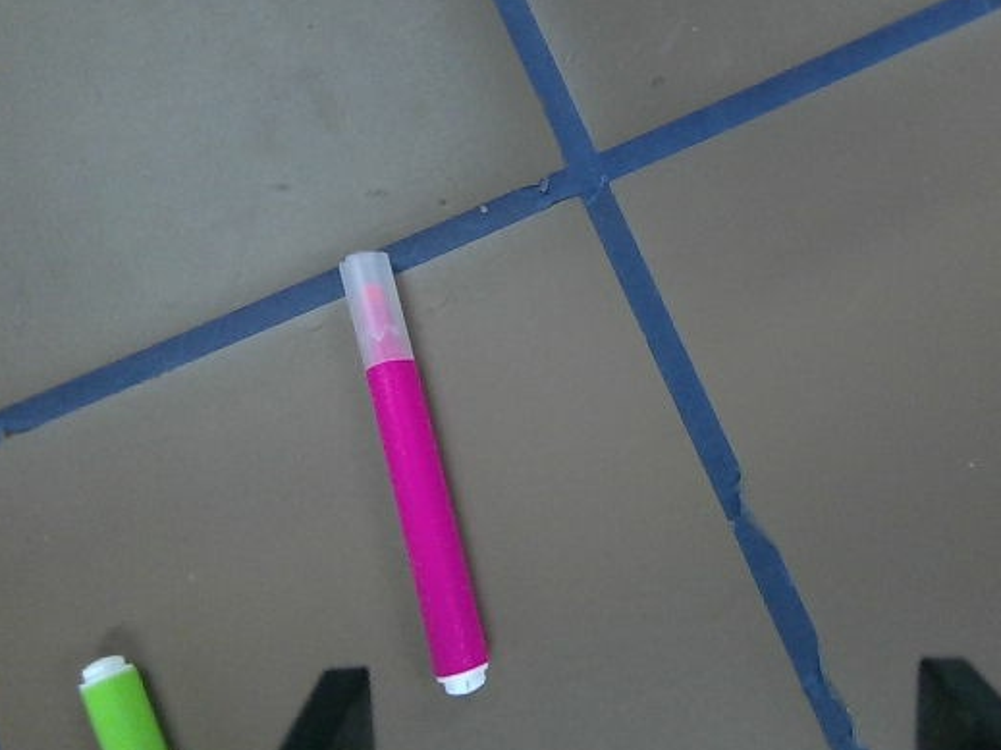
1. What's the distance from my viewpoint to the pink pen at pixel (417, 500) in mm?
264mm.
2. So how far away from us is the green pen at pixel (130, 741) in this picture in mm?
259mm, roughly.
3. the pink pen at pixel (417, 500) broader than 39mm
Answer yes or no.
No.
